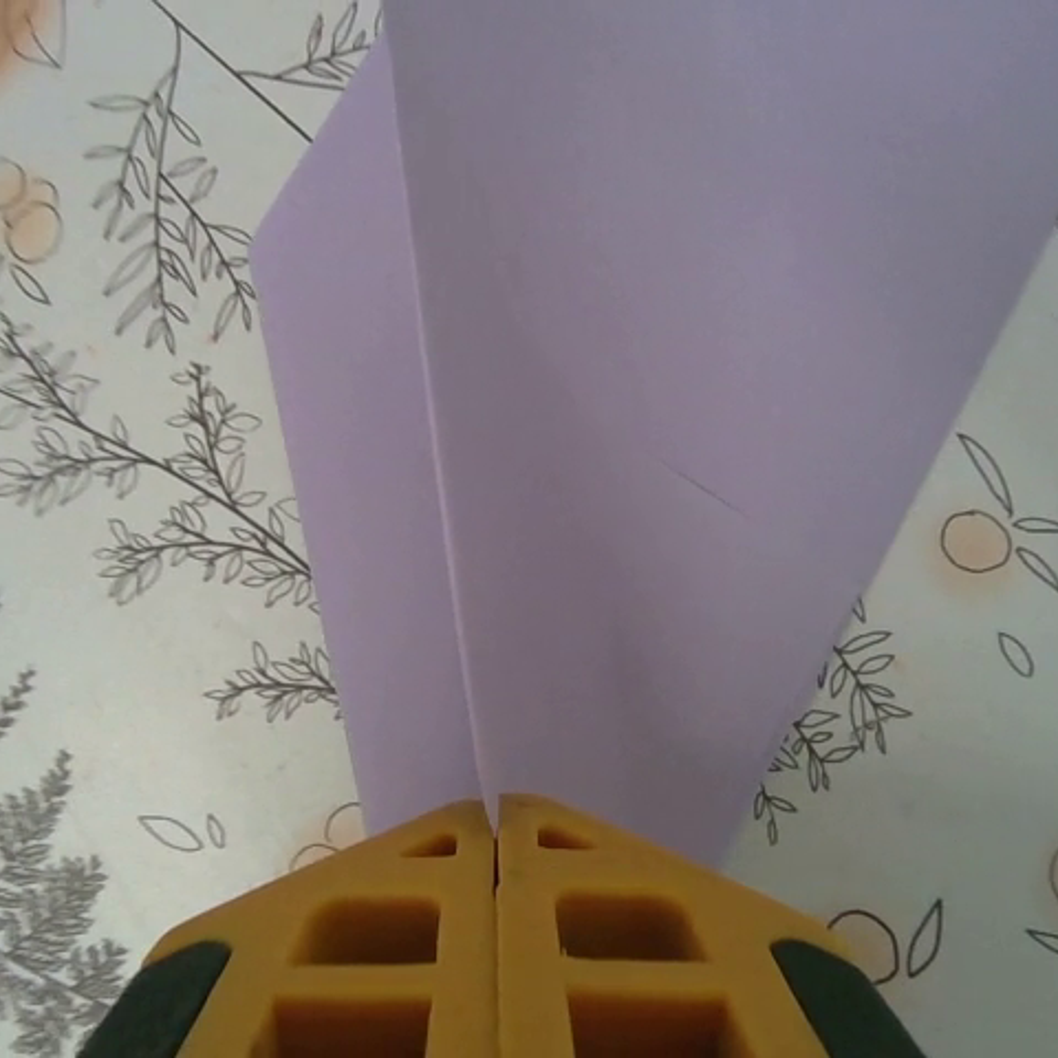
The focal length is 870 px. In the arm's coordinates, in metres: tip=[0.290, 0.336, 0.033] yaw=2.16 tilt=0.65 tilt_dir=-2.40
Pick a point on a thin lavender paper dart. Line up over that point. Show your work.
Thin lavender paper dart: pixel (666, 397)
Spot straight below the gripper: (513, 819)
Offset right in the image: about 0.022 m
Offset up in the image: about 0.054 m
Image right, in the arm's axes = (cos(yaw), sin(yaw)) = (cos(2.16), sin(2.16)) = (-0.556, 0.831)
Image up, in the arm's axes = (-sin(yaw), cos(yaw)) = (-0.831, -0.556)
Move = offset right * image right + offset up * image up = 0.022 * (-0.556, 0.831) + 0.054 * (-0.831, -0.556) = (-0.057, -0.012) m
Goal = tip + move = (0.290, 0.336) + (-0.057, -0.012) = (0.233, 0.324) m
Length of the move = sqrt((-0.057)^2 + (-0.012)^2) = 0.058 m
Lined up before the move (within 0.02 m)? 0.058 >= 0.02, so no
